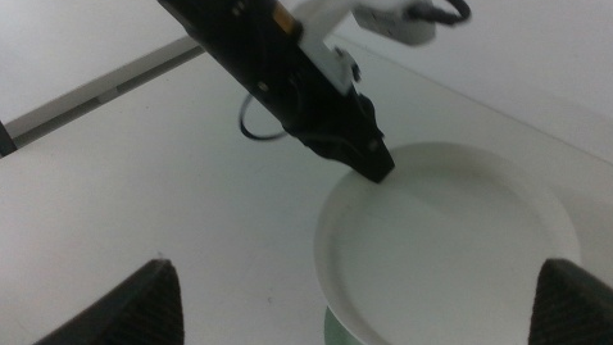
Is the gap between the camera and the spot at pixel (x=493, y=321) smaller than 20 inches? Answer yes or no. Yes
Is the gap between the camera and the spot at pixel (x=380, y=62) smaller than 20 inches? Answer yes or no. No
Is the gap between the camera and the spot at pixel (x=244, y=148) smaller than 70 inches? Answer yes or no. Yes
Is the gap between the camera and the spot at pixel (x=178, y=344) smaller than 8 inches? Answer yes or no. Yes
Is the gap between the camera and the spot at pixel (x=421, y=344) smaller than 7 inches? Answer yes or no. No
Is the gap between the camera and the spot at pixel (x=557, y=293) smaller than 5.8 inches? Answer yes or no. Yes
